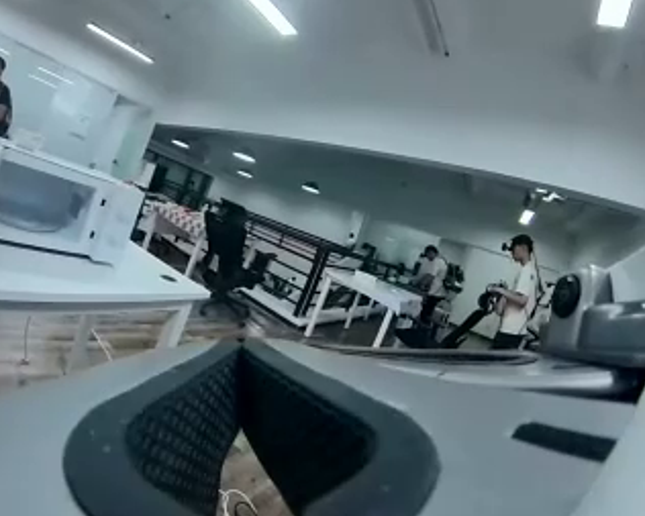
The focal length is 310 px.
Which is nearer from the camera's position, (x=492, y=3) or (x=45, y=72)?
(x=492, y=3)

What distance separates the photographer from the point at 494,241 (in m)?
5.27

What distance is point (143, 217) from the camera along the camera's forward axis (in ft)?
11.03

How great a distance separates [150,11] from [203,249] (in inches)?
171.35

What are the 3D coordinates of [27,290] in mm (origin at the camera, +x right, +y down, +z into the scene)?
(-579, 100, 451)

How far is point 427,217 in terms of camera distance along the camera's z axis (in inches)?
216.65

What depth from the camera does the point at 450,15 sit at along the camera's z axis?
2452mm

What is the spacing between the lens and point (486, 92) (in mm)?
2846

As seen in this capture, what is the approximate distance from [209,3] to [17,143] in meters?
4.32

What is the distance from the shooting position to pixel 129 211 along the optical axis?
775 mm

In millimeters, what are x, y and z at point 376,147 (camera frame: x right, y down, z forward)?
(633, -1189, 3320)

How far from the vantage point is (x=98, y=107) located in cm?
413.3

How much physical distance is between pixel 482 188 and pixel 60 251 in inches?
230.83

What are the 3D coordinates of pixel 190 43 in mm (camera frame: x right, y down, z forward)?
(-2303, -3983, 4448)

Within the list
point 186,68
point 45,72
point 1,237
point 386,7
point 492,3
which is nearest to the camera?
point 1,237

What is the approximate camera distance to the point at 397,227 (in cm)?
561.8

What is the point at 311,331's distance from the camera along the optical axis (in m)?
3.53

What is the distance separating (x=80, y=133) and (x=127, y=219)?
528.5 cm

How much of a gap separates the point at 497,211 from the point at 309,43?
4107mm

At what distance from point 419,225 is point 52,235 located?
18.040ft

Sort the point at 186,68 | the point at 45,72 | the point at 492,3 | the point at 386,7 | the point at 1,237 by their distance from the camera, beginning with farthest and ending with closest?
the point at 186,68 > the point at 45,72 > the point at 386,7 > the point at 492,3 > the point at 1,237

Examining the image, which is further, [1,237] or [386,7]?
[386,7]
